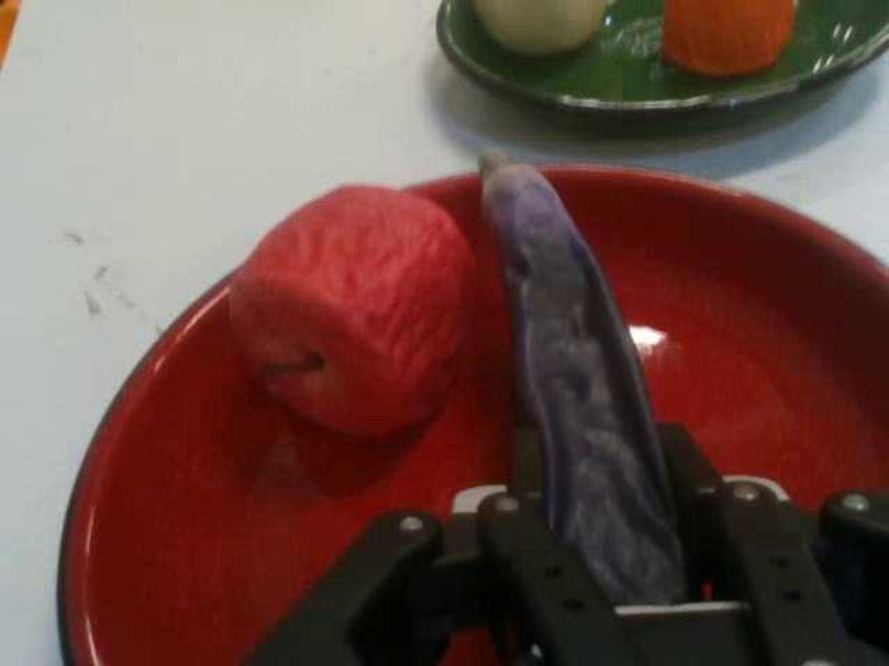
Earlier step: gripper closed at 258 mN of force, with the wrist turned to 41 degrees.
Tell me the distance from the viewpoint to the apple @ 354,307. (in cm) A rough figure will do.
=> approximately 23 cm
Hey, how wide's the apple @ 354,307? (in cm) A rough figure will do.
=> approximately 7 cm
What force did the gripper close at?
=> 258 mN
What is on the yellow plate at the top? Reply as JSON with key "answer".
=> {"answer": "The plate at the top is green, not yellow; it holds a whitish item and an orange one."}
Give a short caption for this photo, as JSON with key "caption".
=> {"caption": "A robot gripper around a long purple vegetable in a red dish, next to a wrinkled red fruit"}
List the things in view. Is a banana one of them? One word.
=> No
